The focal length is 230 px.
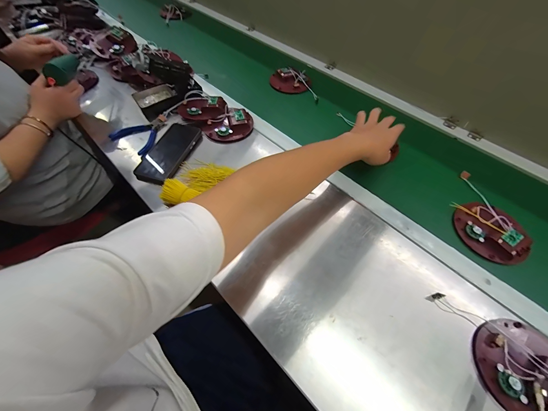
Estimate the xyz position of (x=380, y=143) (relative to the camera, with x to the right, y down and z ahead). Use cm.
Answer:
(19.5, -11.3, 42.9)

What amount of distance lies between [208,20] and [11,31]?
731mm

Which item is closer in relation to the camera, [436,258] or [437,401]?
[437,401]

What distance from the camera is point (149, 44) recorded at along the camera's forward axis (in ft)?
2.35

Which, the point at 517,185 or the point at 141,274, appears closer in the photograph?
the point at 141,274

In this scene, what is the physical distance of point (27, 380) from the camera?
105 mm

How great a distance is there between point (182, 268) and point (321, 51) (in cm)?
97.1

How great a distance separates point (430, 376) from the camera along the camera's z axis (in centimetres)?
31.2

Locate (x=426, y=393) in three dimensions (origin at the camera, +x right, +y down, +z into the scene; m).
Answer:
(0.196, 0.241, 0.301)

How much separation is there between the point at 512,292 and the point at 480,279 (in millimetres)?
48

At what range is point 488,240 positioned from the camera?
16.29 inches

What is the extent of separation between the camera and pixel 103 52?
695 mm

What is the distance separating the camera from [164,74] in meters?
0.64

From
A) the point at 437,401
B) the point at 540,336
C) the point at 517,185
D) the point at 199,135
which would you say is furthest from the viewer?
the point at 517,185

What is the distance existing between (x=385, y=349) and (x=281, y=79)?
695 mm

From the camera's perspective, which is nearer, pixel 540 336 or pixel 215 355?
pixel 540 336

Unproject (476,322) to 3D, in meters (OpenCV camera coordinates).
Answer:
(0.305, 0.176, 0.352)

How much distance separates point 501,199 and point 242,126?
908 mm

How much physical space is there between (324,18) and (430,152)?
56.6 cm

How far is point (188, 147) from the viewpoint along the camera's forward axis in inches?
20.69

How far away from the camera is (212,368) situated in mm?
434

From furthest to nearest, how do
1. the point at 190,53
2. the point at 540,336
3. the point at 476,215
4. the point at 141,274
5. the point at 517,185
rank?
the point at 190,53 > the point at 517,185 > the point at 476,215 > the point at 540,336 > the point at 141,274

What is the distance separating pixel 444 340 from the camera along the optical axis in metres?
0.34
